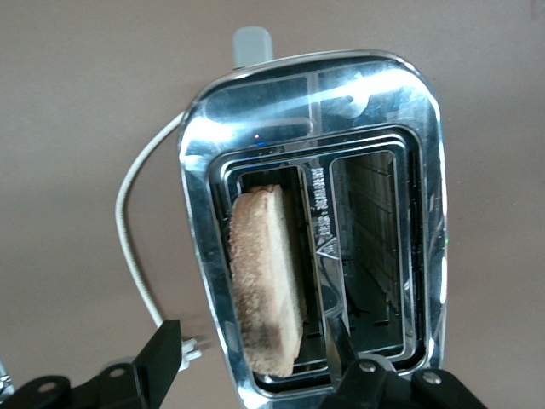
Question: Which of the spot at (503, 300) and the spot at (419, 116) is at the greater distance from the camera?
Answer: My answer is the spot at (503, 300).

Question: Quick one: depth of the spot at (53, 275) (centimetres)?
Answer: Roughly 37.8 centimetres from the viewpoint.

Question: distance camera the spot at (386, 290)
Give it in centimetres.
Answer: Maybe 23.7 centimetres.

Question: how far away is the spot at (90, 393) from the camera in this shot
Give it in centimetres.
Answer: 10.7 centimetres from the camera.

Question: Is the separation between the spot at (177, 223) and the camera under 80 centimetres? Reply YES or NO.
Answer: YES

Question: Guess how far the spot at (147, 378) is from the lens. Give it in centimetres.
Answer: Its depth is about 11.7 centimetres.

